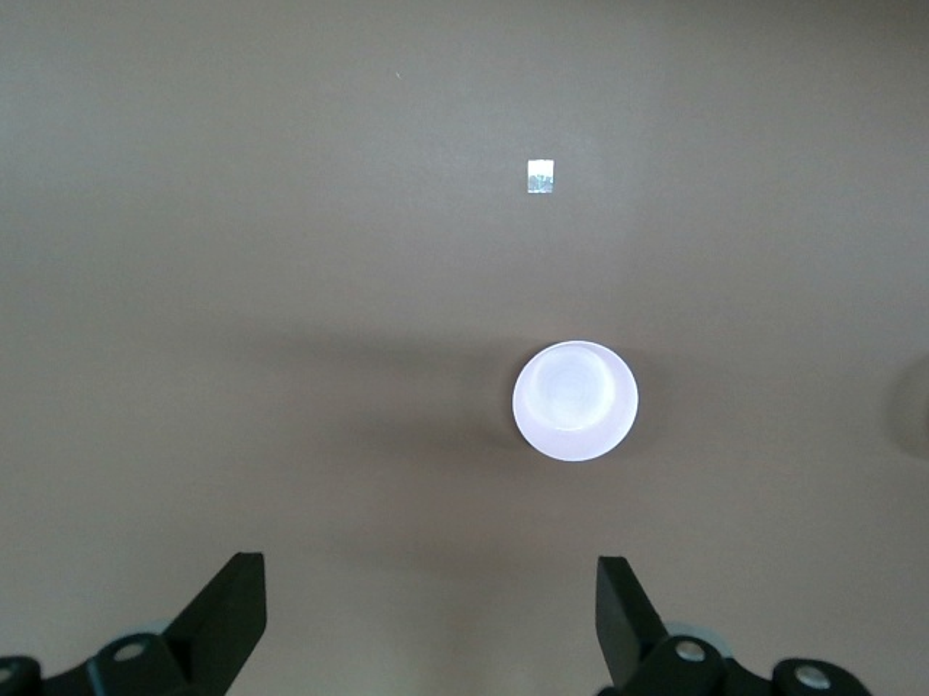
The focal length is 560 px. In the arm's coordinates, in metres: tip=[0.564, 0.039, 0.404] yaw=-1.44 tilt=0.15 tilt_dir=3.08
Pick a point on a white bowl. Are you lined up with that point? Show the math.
White bowl: at (575, 395)
Where the gripper would land: (470, 321)
Error right in the picture ≈ 0.108 m
Error up in the picture ≈ -0.078 m
Picture right, in the arm's axes = (cos(yaw), sin(yaw)) = (cos(-1.44), sin(-1.44)) = (0.130, -0.991)
Picture up, in the arm's axes = (-sin(yaw), cos(yaw)) = (0.991, 0.130)
Move = error right × picture right + error up × picture up = 0.108 × (0.130, -0.991) + (-0.078) × (0.991, 0.130) = (-0.063, -0.117) m
Target = tip + move = (0.564, 0.039) + (-0.063, -0.117) = (0.501, -0.078) m
Length of the move = √((-0.063)² + (-0.117)²) = 0.133 m
Lined up (within 0.02 m)? 0.133 ≥ 0.02, so no
